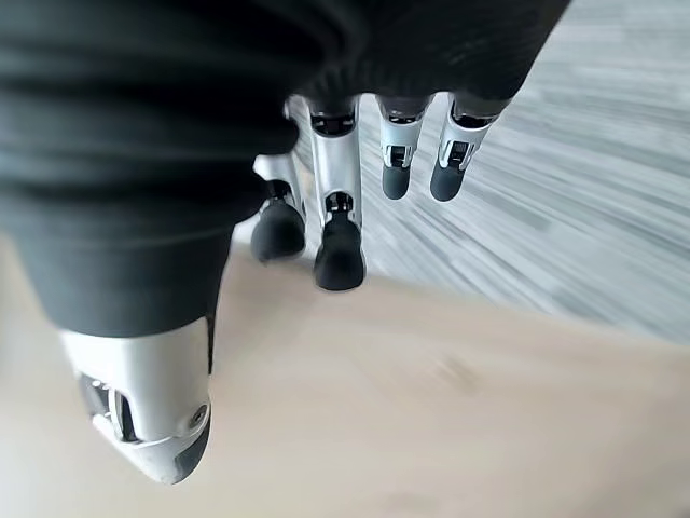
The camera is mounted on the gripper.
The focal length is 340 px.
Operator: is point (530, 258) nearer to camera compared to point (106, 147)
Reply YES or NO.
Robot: NO
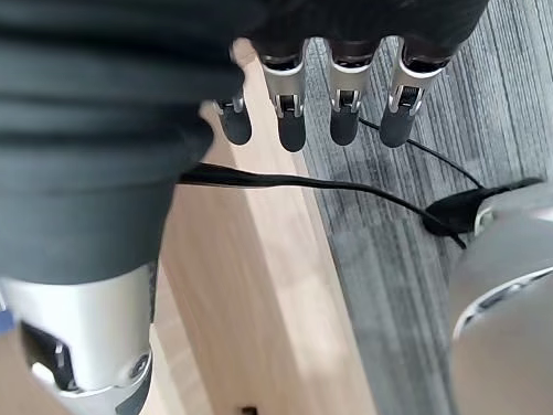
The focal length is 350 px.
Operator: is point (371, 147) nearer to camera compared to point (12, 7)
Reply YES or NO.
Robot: NO
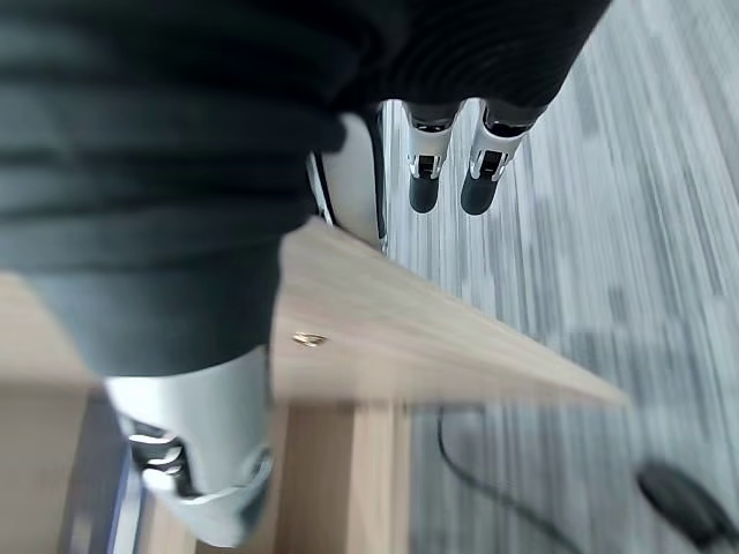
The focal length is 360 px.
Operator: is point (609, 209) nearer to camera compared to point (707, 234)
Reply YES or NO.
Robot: NO
